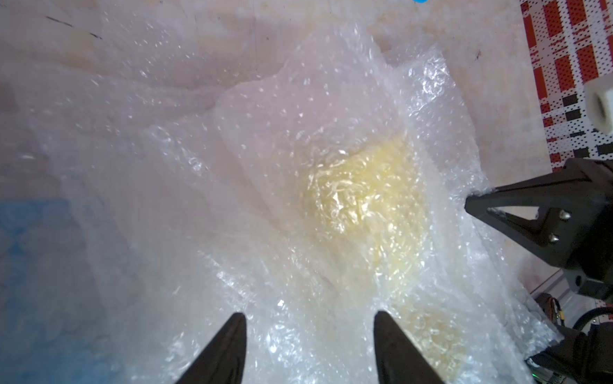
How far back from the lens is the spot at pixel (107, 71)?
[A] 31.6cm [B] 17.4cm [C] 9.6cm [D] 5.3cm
B
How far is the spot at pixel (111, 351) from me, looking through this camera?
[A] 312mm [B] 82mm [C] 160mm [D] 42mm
C
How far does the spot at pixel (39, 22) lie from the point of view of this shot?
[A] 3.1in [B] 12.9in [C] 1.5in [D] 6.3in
D
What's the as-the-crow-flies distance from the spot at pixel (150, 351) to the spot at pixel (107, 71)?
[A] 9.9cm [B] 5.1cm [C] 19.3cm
C
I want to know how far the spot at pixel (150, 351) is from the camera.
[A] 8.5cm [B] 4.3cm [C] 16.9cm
C
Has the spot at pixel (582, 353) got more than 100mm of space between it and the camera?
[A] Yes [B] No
A
